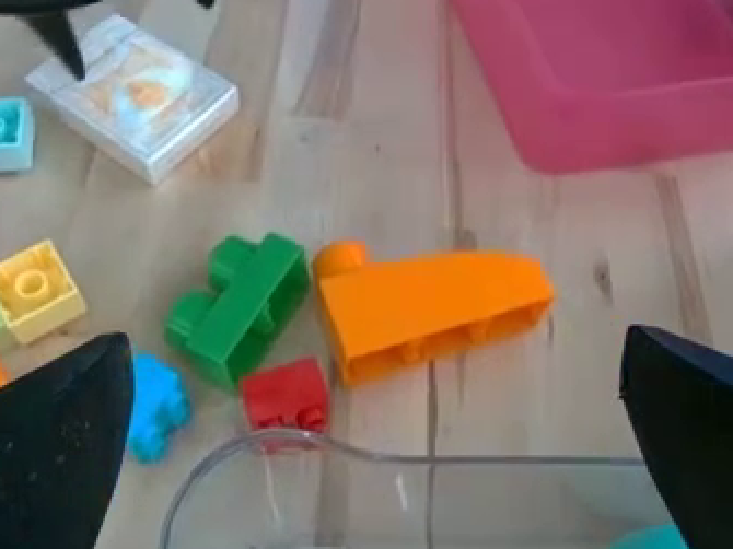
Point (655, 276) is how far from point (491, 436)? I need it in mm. About 119 mm
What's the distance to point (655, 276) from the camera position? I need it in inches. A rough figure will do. About 14 in
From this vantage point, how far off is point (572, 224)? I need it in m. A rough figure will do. About 0.36 m
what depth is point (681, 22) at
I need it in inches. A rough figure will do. About 18 in
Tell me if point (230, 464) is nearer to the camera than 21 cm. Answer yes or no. No
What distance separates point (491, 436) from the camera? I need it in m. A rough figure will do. About 0.31 m
